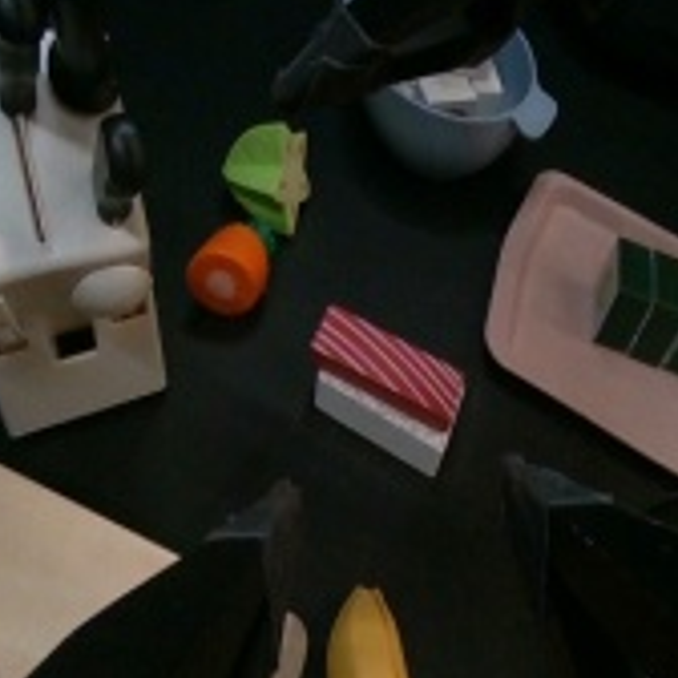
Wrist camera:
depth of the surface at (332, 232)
409 millimetres

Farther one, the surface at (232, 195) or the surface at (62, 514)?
the surface at (232, 195)

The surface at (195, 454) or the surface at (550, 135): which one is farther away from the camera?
the surface at (550, 135)

